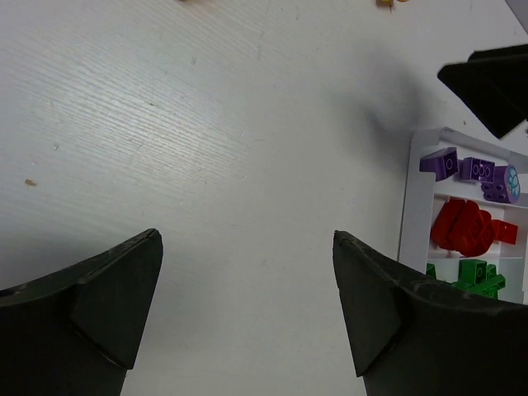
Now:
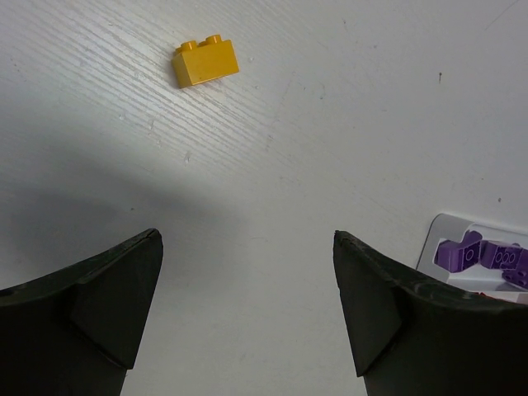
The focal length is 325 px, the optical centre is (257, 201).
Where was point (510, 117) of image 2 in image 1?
[456, 47]
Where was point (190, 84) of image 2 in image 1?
out of view
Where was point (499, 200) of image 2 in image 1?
[464, 122]
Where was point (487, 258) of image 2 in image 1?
[465, 171]
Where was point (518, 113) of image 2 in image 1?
[462, 44]
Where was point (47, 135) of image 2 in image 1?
[74, 31]
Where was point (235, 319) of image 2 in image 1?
[251, 220]
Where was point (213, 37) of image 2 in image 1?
out of view
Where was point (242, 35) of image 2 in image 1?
out of view
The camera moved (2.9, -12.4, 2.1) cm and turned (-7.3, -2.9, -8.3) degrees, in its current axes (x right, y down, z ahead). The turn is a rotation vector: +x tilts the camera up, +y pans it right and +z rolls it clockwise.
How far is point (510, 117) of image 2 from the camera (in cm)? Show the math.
Same point in image 1: (456, 47)
Lens distortion: small
With the camera's turn undone = (456, 47) rotated by (7.3, 2.9, 8.3) degrees = (520, 22)
Shift in y = 22 - 117 = -95 px
Pixels from centre = 22 - 201 = -179 px
Depth = (focal length · move down - pixels from centre · move ahead) / shift = (325 · (-12.4) - (-179) · 2.1) / (-95) = (-4030 - (-375.9)) / (-95) = -3654.1 / (-95) = 38.5 cm
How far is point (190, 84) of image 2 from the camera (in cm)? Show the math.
Same point in image 1: out of view, so can't triangulate
Depth ≈ 19.4 cm
